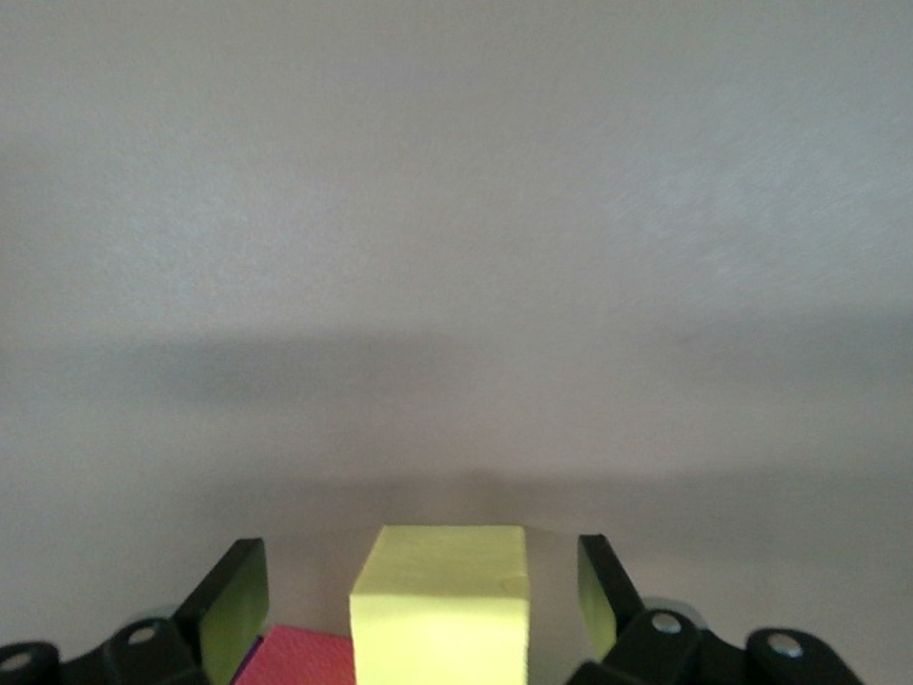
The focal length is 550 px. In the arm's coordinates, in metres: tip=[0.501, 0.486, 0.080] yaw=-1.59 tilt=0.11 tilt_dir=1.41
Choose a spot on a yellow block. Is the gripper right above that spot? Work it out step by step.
Yellow block: pixel (442, 602)
Spot straight below the gripper: (454, 462)
Gap right in the picture ≈ 0.004 m
Gap up in the picture ≈ -0.028 m
Picture right, in the arm's axes = (cos(yaw), sin(yaw)) = (cos(-1.59), sin(-1.59)) = (-0.019, -1.000)
Picture up, in the arm's axes = (-sin(yaw), cos(yaw)) = (1.000, -0.019)
Move = gap right * picture right + gap up * picture up = 0.004 * (-0.019, -1.000) + (-0.028) * (1.000, -0.019) = (-0.028, -0.003) m
New position = tip + move = (0.501, 0.486) + (-0.028, -0.003) = (0.473, 0.483) m
Distance to move = sqrt((-0.028)^2 + (-0.003)^2) = 0.028 m
Lined up (within 0.02 m)? 0.028 >= 0.02, so no
